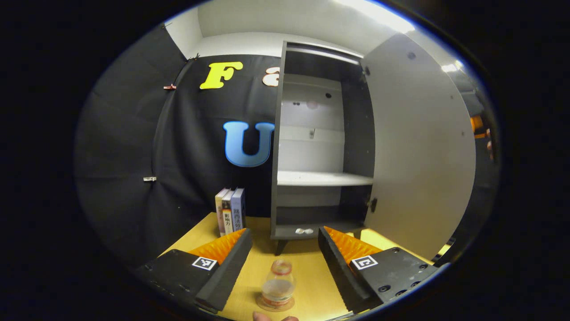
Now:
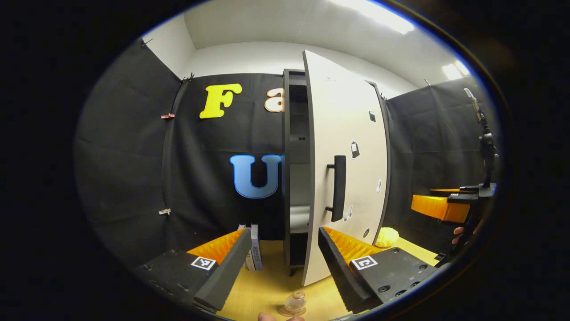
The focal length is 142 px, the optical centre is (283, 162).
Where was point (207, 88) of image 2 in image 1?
[211, 65]
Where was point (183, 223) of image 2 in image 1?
[167, 192]
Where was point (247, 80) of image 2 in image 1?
[249, 60]
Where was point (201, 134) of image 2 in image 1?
[199, 103]
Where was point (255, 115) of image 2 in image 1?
[253, 88]
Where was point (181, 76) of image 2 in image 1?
[187, 56]
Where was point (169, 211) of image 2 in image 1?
[154, 179]
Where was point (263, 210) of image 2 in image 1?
[251, 180]
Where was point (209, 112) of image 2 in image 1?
[209, 83]
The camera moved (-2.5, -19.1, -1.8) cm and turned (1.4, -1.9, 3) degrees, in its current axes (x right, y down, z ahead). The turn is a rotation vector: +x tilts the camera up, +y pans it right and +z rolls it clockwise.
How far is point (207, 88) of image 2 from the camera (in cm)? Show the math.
Same point in image 1: (211, 65)
Lens distortion: too large to triangulate
Estimated depth ~ 78.6 cm
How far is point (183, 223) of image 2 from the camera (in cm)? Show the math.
Same point in image 1: (167, 192)
Lens distortion: too large to triangulate
Estimated depth ~ 74.4 cm
